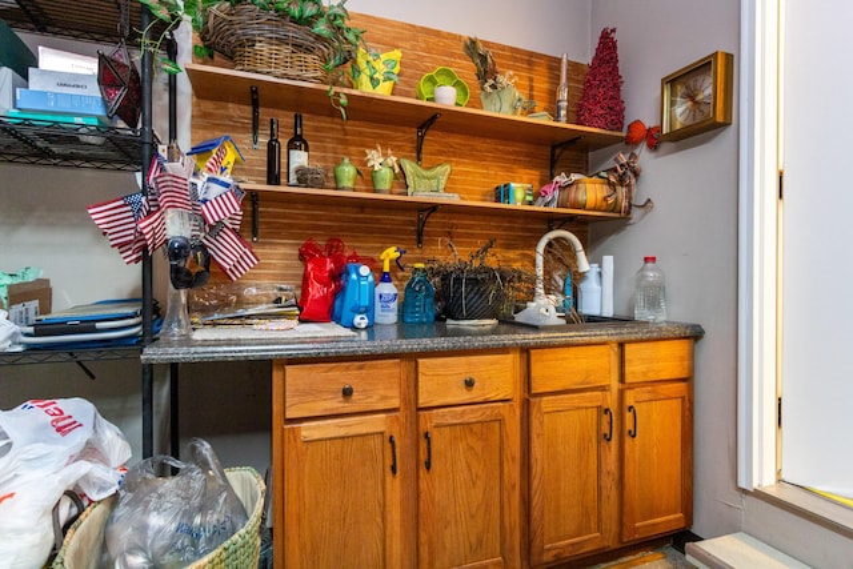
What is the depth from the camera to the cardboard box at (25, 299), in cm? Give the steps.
Edges: (28, 281), (28, 324)
Physical size across the view ~ 13.7 cm
Size in the image = 324 - 281 = 43 px
Focal length ~ 440 px
Depth = focal length * physical size / size in the image = 440 * 13.7 / 43 = 140.2 cm
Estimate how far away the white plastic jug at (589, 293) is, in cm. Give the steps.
Edges: (590, 264), (590, 316)
Physical size across the view ~ 25.6 cm
Size in the image = 316 - 264 = 52 px
Depth = focal length * physical size / size in the image = 440 * 25.6 / 52 = 216.6 cm
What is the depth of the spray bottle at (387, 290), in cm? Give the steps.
Edges: (391, 246), (384, 324)
Physical size across the view ~ 32.8 cm
Size in the image = sqrt((391 - 384)**2 + (324 - 246)**2) = 78 px
Depth = focal length * physical size / size in the image = 440 * 32.8 / 78 = 185.0 cm
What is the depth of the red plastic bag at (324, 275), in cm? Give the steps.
Edges: (328, 239), (328, 322)
Physical size across the view ~ 33.9 cm
Size in the image = 322 - 239 = 83 px
Depth = focal length * physical size / size in the image = 440 * 33.9 / 83 = 179.7 cm
